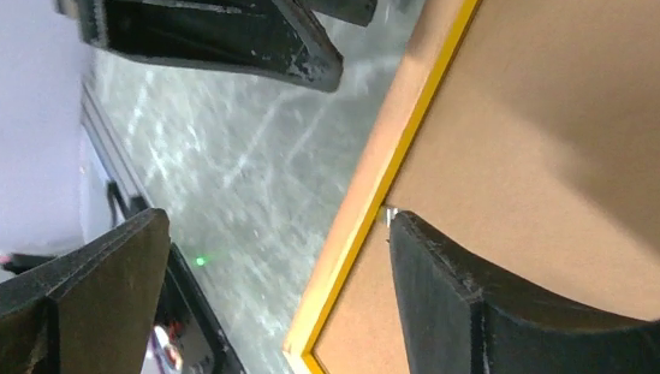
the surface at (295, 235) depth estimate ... 31.2 centimetres
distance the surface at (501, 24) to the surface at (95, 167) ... 58.2 centimetres
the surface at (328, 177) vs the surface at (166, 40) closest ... The surface at (166, 40)
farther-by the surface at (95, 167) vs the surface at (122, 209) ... 11.3 centimetres
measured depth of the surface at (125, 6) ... 16.5 centimetres
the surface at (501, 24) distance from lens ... 17.2 centimetres
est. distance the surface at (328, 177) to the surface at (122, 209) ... 32.7 centimetres
